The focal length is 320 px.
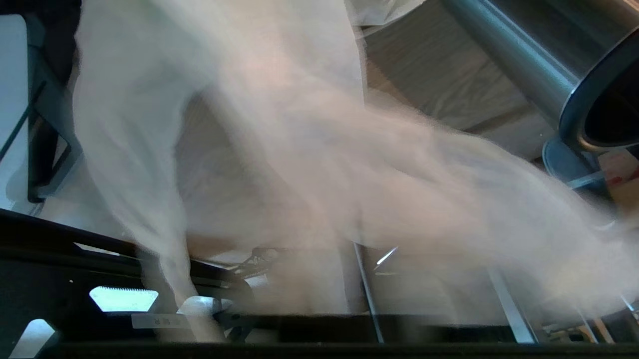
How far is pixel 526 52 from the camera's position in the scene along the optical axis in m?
0.33

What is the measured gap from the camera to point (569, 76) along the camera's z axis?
28.9 cm

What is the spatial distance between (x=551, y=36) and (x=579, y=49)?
1.20 inches

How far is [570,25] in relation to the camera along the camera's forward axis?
0.29 metres

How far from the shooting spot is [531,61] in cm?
32.2

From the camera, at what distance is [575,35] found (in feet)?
0.93

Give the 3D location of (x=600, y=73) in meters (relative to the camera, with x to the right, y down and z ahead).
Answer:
(0.239, -0.093, 0.272)

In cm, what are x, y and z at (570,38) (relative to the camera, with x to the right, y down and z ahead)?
(22.5, -12.9, 28.7)

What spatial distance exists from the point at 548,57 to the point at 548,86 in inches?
1.08

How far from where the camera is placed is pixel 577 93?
0.29m

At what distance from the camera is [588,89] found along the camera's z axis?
0.28 m

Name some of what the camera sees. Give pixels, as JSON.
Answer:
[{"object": "trash bag", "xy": [280, 165]}]

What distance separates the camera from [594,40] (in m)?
0.27
